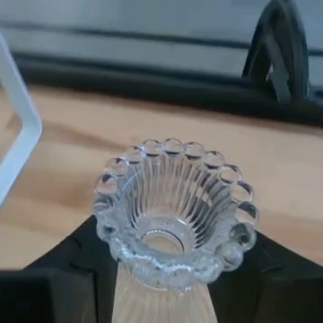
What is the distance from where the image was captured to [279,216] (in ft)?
0.555

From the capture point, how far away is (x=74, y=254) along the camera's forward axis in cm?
6.3

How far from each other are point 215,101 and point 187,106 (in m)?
0.019

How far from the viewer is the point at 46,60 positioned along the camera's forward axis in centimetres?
22.4

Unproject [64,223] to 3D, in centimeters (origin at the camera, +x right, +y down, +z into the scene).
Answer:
(-5.6, 3.6, 16.3)

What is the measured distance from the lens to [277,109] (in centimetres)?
20.3

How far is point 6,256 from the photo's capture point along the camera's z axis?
0.496 ft

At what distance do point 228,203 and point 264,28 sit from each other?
19.0 centimetres

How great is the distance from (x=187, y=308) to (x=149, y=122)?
121mm

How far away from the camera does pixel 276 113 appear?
0.206 m

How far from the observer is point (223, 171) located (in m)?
0.083

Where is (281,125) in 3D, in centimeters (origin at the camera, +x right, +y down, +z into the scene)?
(8.1, -2.5, 20.9)

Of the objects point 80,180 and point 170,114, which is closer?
point 80,180

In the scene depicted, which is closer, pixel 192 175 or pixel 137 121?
pixel 192 175

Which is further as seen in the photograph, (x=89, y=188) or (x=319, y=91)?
(x=319, y=91)

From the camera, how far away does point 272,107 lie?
20.4 cm

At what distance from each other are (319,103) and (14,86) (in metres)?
0.190
